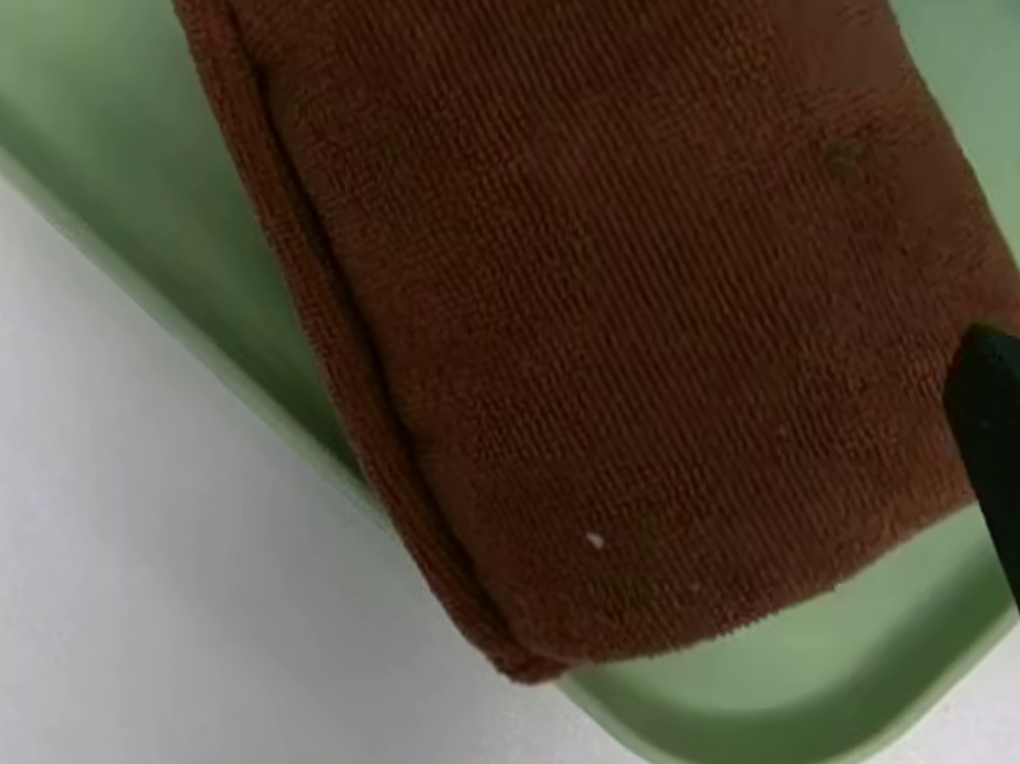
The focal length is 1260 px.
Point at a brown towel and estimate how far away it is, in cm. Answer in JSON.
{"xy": [621, 206], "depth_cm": 14.9}
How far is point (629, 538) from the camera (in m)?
0.16
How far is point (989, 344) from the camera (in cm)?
11.0
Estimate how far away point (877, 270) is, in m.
0.15
